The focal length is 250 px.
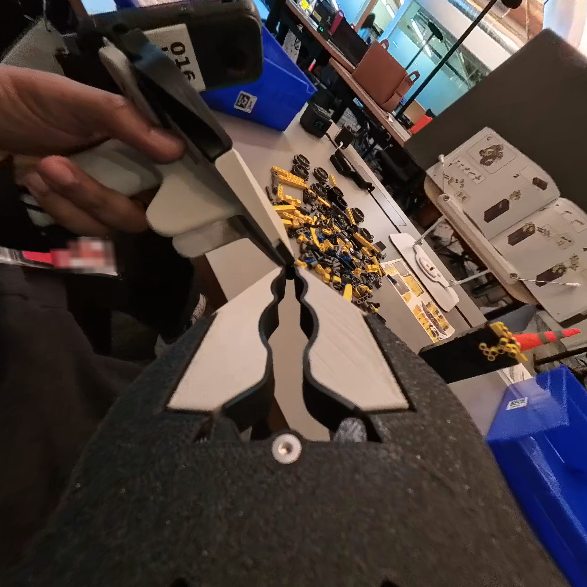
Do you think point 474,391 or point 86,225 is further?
point 474,391

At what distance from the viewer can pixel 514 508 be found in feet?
0.155

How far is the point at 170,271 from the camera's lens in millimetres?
282

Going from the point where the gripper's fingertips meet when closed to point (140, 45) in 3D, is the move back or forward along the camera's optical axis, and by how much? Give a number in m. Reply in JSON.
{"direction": "back", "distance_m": 0.035}

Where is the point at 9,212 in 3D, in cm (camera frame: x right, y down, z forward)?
(-16.3, -4.6, 14.1)

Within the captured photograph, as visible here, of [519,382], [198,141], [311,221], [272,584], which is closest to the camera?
[272,584]

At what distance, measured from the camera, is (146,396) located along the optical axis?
0.218 feet

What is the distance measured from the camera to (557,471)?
450 mm

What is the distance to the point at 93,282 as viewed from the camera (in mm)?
314

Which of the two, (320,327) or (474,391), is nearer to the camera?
(320,327)

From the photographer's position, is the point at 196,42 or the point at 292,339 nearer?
the point at 196,42

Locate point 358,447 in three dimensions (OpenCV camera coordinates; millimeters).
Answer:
(14, 33, 52)

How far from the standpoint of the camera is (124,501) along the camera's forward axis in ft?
0.147

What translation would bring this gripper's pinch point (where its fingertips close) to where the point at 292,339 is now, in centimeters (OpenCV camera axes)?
(-0.1, 6.3, 10.4)

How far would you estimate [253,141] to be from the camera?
455 millimetres

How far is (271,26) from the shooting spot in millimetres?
3803

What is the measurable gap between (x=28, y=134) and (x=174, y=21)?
10.8cm

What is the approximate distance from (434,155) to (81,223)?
601mm

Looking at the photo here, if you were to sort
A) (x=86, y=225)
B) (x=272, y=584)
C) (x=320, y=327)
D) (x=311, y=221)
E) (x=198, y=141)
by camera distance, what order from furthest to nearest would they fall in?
(x=311, y=221)
(x=86, y=225)
(x=198, y=141)
(x=320, y=327)
(x=272, y=584)

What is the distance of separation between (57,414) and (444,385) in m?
0.289

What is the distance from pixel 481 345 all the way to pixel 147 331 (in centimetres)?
55.4

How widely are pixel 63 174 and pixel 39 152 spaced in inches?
1.46

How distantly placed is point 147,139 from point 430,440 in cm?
16.9

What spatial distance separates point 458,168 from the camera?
19.15 inches

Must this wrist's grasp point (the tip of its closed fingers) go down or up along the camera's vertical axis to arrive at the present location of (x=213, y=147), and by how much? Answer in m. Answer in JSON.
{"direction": "up", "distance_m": 0.058}

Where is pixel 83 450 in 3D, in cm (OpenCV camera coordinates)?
(-18.0, 13.5, 21.1)

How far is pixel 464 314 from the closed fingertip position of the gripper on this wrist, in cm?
65.2
